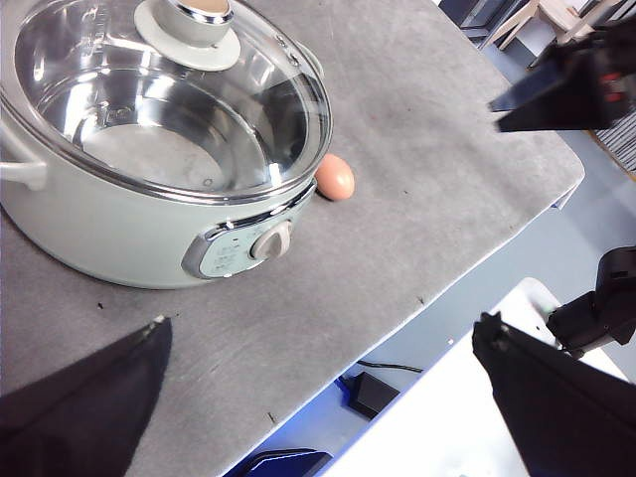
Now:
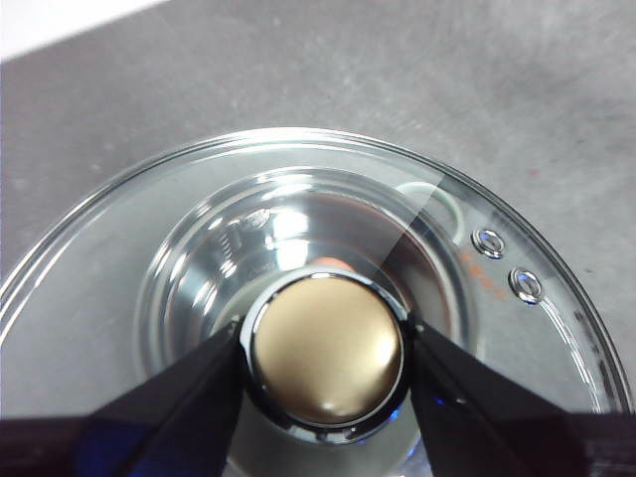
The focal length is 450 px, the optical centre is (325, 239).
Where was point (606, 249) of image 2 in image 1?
[420, 183]
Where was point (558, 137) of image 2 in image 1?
[394, 102]
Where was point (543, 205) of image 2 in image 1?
[378, 141]
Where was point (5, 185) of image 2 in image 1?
out of view
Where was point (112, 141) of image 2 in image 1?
out of view
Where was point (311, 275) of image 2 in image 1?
out of view
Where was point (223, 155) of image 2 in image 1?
out of view
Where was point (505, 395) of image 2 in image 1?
on the gripper
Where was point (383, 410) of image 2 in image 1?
moved
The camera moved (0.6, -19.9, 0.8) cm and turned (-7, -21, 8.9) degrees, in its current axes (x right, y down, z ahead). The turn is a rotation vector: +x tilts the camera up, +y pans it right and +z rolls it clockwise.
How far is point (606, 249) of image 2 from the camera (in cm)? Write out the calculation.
Same point in image 1: (420, 183)
Lens distortion: small
Corrected for the turn = (420, 183) rotated by (7, 21, -8.9) degrees = (604, 80)
Disparity in y = 80 - 249 = -169 px
Pixels from centre = 80 - 239 = -159 px
Depth = (focal length × move down - pixels from centre × move ahead) / disparity = (450 × (-19.9) - (-159) × 0.8) / (-169) = (-8955 - (-127.2)) / (-169) = -8827.8 / (-169) = 52.2 cm
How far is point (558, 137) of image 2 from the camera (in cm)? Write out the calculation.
Same point in image 1: (394, 102)
Lens distortion: small
Corrected for the turn = (394, 102) rotated by (7, 21, -8.9) degrees = (557, -9)
Disparity in y = -9 - 137 = -146 px
Pixels from centre = -9 - 239 = -248 px
Depth = (focal length × move down - pixels from centre × move ahead) / disparity = (450 × (-19.9) - (-248) × 0.8) / (-146) = (-8955 - (-198.4)) / (-146) = -8756.6 / (-146) = 60.0 cm
